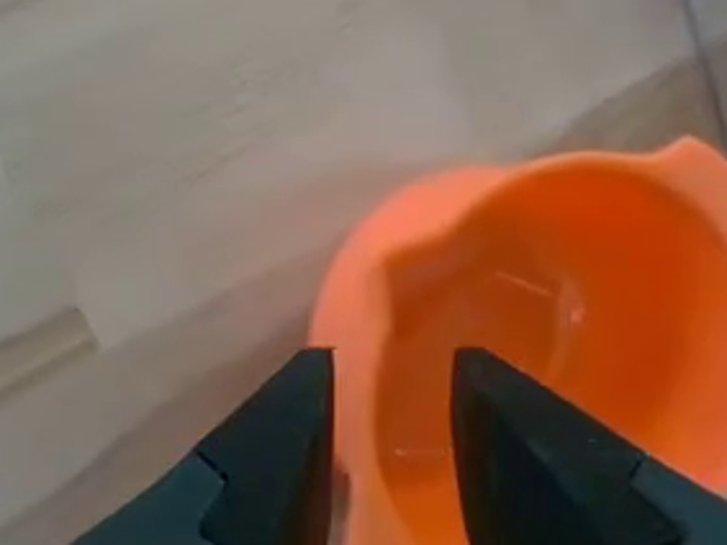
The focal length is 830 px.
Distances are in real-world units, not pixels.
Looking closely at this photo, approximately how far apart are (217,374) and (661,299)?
3.47 inches

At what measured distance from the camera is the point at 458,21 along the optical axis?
6.90 inches

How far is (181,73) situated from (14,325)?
57 millimetres

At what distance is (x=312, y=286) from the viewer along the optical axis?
172mm

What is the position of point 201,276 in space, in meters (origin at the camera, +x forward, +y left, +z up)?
(0.164, 0.032, -0.001)

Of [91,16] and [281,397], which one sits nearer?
[281,397]

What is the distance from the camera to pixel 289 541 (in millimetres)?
62

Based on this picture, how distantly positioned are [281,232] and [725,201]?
0.272 feet

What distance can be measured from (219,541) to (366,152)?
0.121 meters

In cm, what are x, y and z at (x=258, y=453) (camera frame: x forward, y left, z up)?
(7.4, 0.9, -1.6)

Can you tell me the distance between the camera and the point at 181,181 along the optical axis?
0.524 ft

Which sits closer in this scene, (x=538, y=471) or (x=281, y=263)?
(x=538, y=471)

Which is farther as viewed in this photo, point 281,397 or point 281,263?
point 281,263

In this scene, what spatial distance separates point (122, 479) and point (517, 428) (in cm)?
10.6

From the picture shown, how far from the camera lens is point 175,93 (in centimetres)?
15.7

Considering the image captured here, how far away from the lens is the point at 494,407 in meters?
0.088

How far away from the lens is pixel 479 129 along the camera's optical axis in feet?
0.592

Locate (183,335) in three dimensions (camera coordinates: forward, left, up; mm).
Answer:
(164, 36, -12)

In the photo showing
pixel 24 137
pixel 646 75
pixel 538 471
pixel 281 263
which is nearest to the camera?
pixel 538 471

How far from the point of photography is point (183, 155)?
0.159 metres

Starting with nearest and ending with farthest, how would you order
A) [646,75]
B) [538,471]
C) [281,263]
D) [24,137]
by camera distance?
[538,471] → [24,137] → [281,263] → [646,75]

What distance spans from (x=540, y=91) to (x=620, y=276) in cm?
4.6

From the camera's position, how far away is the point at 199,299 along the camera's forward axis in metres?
0.164
